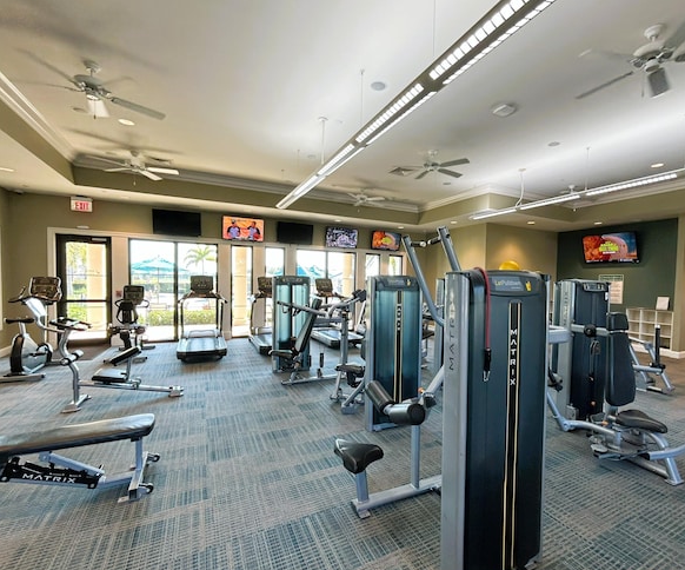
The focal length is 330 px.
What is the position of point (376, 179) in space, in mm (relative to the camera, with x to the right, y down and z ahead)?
(718, -2257, 7185)

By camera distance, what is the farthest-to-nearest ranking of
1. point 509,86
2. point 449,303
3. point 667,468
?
point 509,86
point 667,468
point 449,303

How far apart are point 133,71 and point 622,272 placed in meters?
10.4

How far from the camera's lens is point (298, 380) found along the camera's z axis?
483 cm

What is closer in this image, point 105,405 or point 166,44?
point 166,44

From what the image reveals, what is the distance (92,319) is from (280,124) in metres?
6.25

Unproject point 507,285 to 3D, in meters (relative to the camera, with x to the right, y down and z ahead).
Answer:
(0.78, 0.01, 1.57)

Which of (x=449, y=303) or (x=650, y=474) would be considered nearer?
(x=449, y=303)

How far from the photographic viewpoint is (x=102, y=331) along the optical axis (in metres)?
7.46

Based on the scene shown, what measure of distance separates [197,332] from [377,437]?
5.62m

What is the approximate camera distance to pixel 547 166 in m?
6.22

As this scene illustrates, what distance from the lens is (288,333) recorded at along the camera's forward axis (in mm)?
5924

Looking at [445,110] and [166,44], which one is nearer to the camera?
[166,44]

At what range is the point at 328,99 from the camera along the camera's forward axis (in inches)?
156

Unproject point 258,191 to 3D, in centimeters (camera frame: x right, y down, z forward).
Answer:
(-193, -212, 756)

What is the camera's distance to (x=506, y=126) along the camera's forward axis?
4606 millimetres

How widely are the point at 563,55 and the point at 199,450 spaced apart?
4888 millimetres

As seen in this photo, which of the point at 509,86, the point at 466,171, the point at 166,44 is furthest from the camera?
the point at 466,171

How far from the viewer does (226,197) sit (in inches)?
285

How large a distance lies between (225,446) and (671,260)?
9.55 meters

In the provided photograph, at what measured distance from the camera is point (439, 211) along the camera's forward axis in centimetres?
886

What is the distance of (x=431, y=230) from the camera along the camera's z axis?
10.4 m

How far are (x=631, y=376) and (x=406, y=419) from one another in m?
2.68
